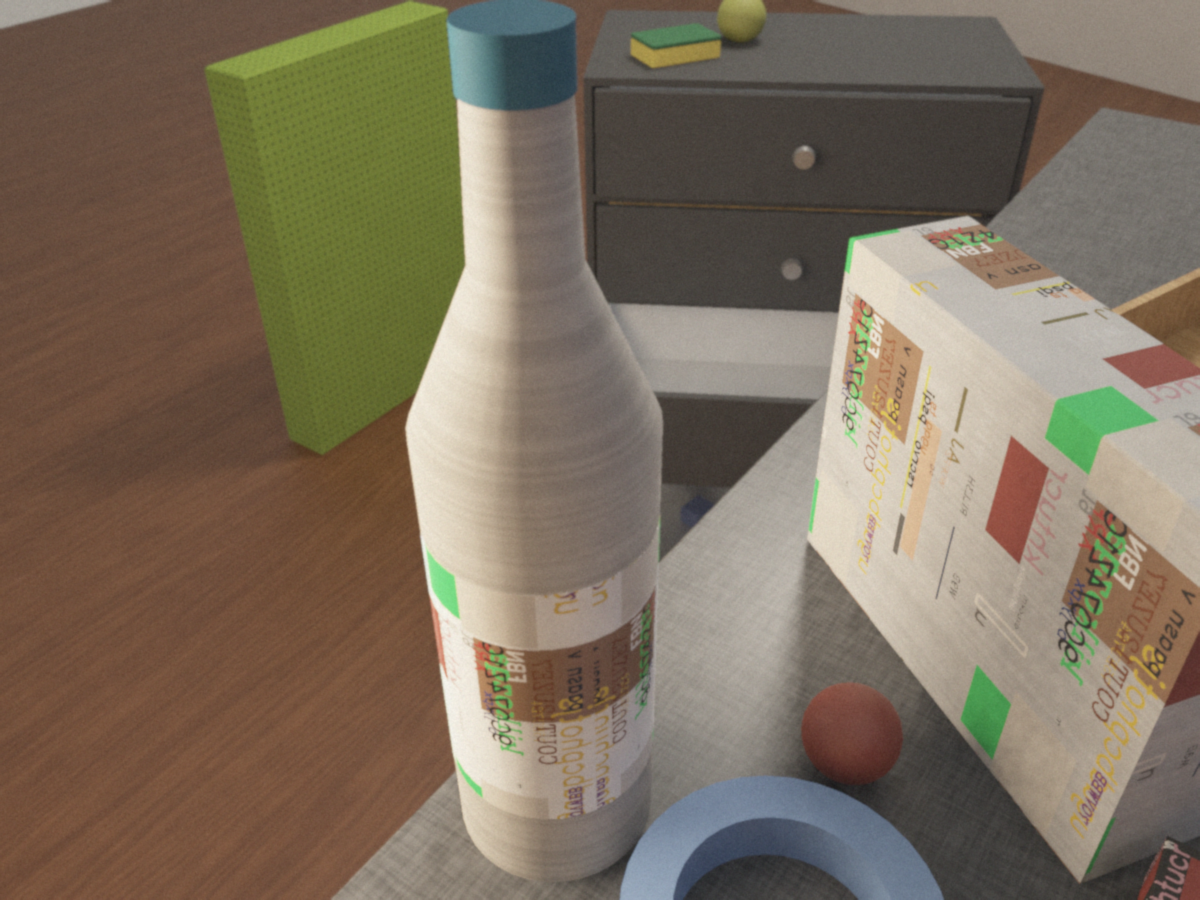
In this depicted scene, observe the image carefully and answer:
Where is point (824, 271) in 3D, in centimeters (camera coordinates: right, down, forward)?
(30.1, -23.9, 142.6)

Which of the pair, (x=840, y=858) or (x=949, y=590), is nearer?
(x=840, y=858)

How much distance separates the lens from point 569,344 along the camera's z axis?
0.281m

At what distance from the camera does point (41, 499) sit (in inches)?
74.43

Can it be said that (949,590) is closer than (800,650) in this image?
Yes

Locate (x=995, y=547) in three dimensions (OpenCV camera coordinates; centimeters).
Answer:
(14.8, 3.7, 39.9)

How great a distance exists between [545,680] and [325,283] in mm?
1614

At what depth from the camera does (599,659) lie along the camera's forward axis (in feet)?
1.091

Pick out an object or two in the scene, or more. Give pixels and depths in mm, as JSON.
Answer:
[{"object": "bottle", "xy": [537, 478], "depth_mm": 286}]

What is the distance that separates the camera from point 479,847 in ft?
1.343

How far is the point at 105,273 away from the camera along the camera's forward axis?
8.449 ft

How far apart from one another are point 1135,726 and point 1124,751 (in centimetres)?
1.3

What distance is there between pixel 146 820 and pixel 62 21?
4039mm

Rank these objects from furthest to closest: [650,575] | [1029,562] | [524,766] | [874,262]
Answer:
[874,262] → [1029,562] → [524,766] → [650,575]

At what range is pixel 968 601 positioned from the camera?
42.4 centimetres

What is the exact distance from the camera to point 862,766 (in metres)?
0.410

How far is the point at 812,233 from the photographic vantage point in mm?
1396

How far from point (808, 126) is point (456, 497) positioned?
3.728ft
